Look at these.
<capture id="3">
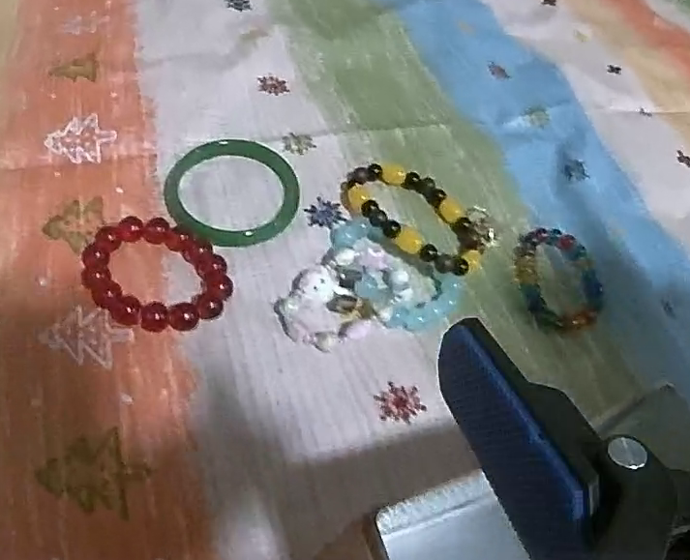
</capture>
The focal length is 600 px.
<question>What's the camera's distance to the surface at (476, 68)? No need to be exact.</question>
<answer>Close to 0.45 meters.</answer>
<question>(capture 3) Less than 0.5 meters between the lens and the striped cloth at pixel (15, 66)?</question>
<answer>Yes</answer>
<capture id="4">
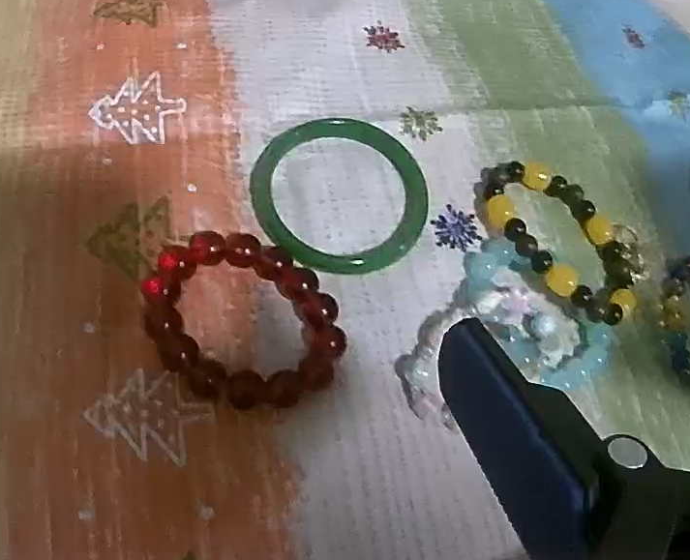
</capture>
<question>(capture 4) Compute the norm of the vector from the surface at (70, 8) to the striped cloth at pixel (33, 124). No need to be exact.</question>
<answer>Somewhere around 0.08 meters.</answer>
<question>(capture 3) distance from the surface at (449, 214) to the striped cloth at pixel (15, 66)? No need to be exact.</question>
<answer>Roughly 0.31 meters.</answer>
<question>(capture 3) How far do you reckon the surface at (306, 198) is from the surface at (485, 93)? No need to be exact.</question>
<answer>0.19 meters</answer>
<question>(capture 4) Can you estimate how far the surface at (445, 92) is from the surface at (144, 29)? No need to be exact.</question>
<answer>The distance is about 0.16 meters.</answer>
